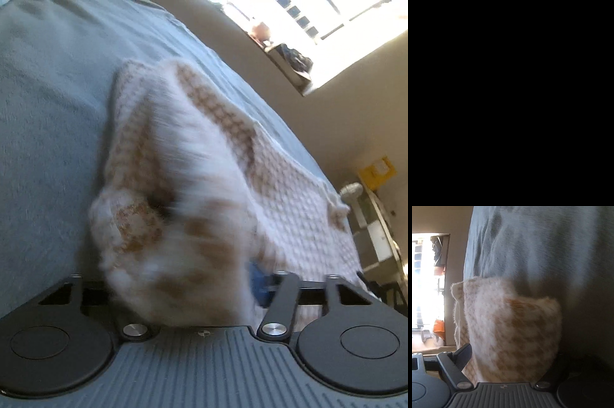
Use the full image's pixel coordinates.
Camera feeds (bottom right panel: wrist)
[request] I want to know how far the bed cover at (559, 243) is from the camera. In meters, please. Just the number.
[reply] 0.087
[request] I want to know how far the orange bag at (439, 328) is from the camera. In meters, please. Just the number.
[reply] 1.597
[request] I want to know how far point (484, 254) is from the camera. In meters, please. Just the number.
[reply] 0.264
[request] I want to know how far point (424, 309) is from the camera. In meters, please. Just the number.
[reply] 1.992
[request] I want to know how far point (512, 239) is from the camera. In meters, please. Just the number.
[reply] 0.156
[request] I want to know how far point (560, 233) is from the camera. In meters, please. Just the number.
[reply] 0.085
